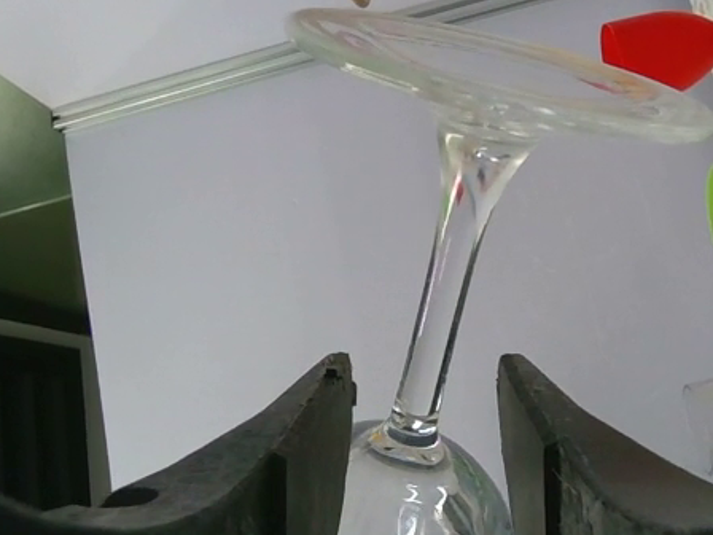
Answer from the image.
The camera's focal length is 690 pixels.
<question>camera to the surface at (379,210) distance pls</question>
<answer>96.3 centimetres from the camera.</answer>
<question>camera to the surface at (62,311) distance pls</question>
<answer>237.5 centimetres from the camera.</answer>
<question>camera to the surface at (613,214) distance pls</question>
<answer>86.8 centimetres from the camera.</answer>
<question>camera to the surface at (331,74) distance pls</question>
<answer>103.1 centimetres from the camera.</answer>
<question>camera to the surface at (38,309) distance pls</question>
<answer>233.6 centimetres from the camera.</answer>
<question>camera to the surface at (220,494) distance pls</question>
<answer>7.6 centimetres from the camera.</answer>
